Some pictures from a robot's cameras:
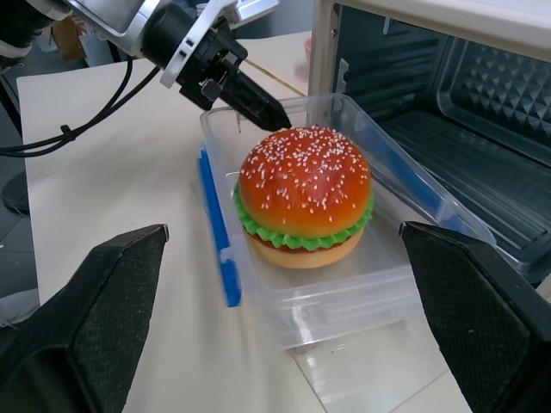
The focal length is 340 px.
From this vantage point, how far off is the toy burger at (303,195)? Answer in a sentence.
That's 21 centimetres.

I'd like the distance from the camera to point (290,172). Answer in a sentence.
It's 22 centimetres away.

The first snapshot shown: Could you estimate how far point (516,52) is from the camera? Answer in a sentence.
It's about 18 centimetres away.

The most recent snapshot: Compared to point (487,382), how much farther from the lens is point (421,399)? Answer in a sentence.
It's 14 centimetres farther away.

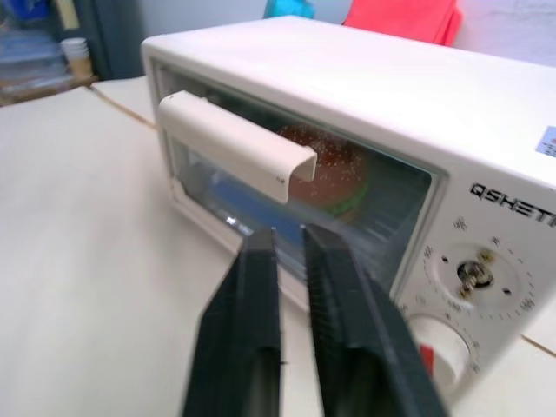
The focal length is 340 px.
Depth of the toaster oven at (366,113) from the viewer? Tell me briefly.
Close to 17 centimetres.

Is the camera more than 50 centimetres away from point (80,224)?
no

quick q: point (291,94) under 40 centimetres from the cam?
yes

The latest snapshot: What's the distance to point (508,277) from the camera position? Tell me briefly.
Estimated at 15 centimetres.

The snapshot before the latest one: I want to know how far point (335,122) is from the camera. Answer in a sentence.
It's about 35 centimetres away.

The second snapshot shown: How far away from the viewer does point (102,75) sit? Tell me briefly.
99 centimetres or so.

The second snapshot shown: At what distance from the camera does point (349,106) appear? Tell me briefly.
Looks like 18 centimetres.

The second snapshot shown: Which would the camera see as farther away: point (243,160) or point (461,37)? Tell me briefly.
Probably point (461,37).

